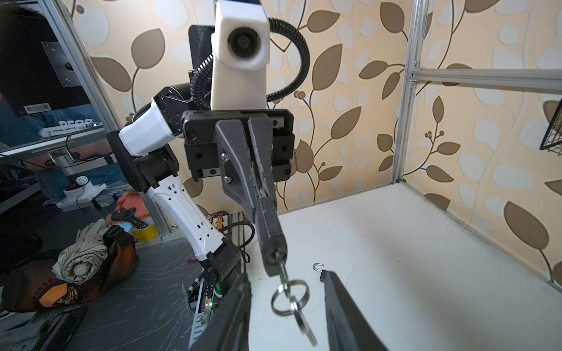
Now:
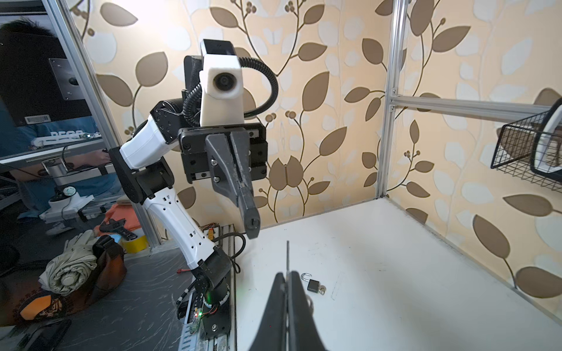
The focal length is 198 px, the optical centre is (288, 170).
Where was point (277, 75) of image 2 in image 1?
[283, 50]
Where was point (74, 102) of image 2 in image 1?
[72, 89]
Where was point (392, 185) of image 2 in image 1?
[410, 169]
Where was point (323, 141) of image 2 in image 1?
[335, 122]
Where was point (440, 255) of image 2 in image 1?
[465, 245]
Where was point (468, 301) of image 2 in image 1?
[497, 295]
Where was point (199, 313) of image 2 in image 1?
[210, 303]
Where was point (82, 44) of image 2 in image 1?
[72, 24]
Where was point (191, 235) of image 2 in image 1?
[199, 226]
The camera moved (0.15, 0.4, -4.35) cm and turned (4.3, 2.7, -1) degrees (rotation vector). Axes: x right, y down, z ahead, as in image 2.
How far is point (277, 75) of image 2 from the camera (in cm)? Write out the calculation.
In image 1: (283, 50)
Lens distortion: small, but non-square pixels can throw off triangulation
Estimated depth ~ 70.1 cm
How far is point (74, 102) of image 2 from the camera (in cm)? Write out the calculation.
In image 1: (72, 89)
Lens distortion: small
Without the rotation = (72, 89) rotated by (-4.3, -2.7, 1) degrees = (59, 98)
Shift in x = 59 - 74 = -15 px
Pixels from centre = 59 - 288 = -229 px
Depth = (focal length * move right - pixels from centre * move ahead) / shift = (198 * 0.15 - (-229) * (-4.35)) / (-15) = (29.7 - 996.15) / (-15) = -966.45 / (-15) = 64.4 cm
